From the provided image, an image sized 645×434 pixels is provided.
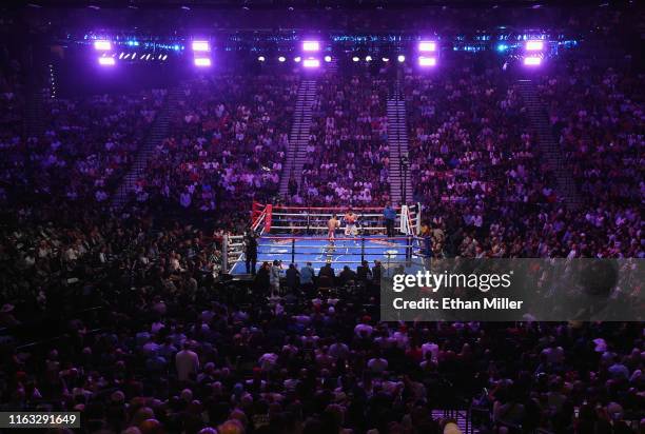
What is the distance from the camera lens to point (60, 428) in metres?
6.47

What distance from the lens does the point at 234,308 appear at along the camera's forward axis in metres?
14.1

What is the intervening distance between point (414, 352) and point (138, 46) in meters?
22.0

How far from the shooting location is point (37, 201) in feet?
85.3

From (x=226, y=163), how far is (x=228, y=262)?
10.9 meters

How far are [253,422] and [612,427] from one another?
359 centimetres

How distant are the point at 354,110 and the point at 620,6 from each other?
11024 mm

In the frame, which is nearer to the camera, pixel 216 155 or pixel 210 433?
pixel 210 433

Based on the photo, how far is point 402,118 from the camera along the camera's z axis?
1302 inches

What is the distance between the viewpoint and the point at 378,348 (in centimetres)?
1088

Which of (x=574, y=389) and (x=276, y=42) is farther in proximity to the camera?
(x=276, y=42)

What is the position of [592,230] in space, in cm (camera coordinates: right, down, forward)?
(748, 36, 2148)

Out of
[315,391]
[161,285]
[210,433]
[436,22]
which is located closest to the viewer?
[210,433]

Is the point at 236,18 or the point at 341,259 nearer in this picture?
the point at 341,259

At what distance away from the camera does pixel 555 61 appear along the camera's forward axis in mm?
34594

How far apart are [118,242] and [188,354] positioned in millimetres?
11417

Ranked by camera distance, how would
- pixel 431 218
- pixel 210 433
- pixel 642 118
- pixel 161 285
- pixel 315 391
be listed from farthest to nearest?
pixel 642 118 → pixel 431 218 → pixel 161 285 → pixel 315 391 → pixel 210 433

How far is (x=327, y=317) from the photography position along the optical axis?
1320 cm

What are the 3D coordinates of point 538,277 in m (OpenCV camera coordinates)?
(4.57, 1.29, 16.47)

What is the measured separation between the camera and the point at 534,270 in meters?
17.0

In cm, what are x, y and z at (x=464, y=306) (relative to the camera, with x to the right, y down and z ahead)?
(267, 167, 1460)

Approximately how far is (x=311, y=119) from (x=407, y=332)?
2166 centimetres

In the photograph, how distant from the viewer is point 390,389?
941cm
